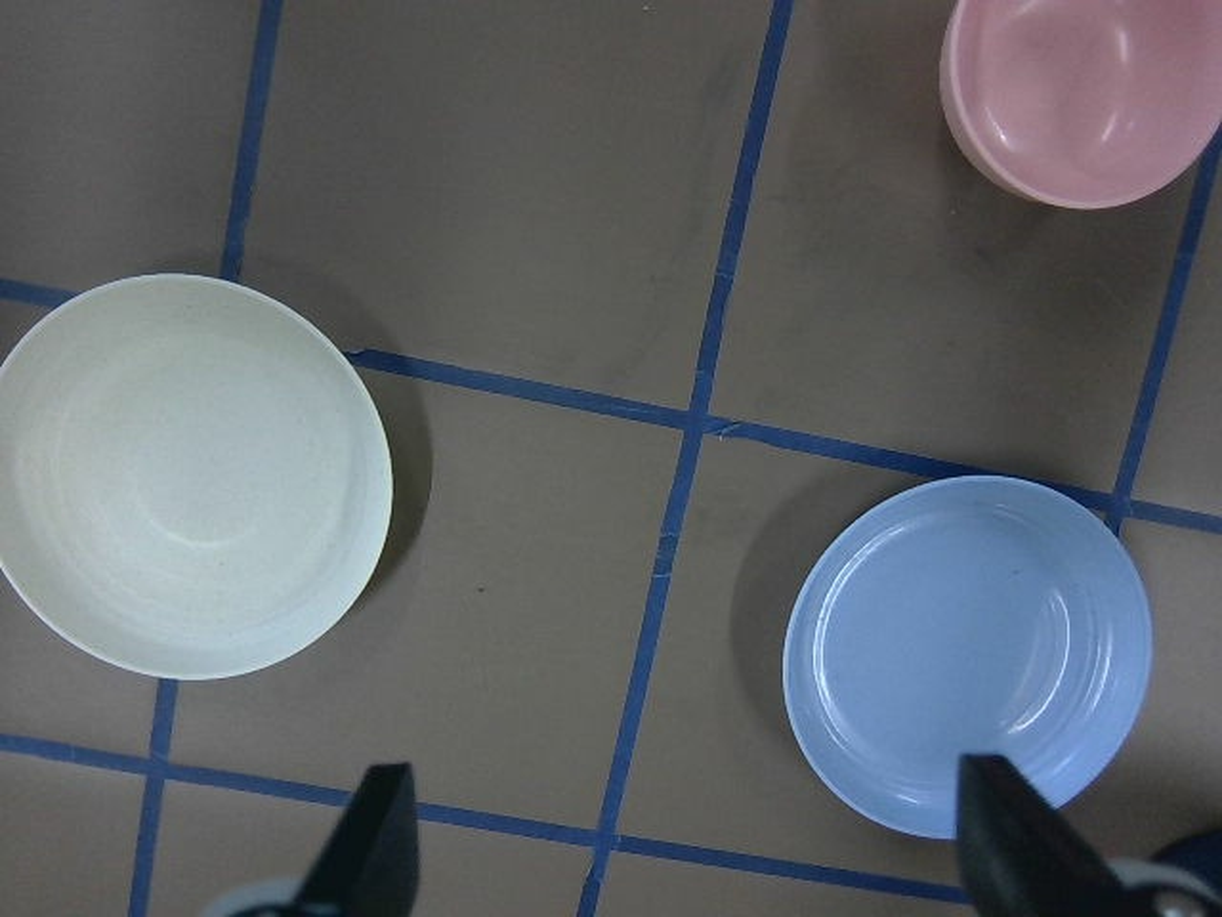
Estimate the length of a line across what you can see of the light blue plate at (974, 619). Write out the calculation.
True span ≈ 20.0 cm
Edges: (787, 704), (1145, 600)
Span in pixels = √((1145 − 787)² + (704 − 600)²) = 373 px
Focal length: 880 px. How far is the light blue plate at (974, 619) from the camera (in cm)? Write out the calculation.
Distance = focal length × true span ÷ span in pixels = 880 × 20.0 ÷ 373 = 47.2 cm
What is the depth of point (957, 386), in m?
0.473
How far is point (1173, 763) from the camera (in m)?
0.510
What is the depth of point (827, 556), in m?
0.459
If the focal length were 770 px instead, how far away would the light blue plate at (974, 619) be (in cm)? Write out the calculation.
Distance = focal length × true span ÷ span in pixels = 770 × 20.0 ÷ 373 = 41.3 cm
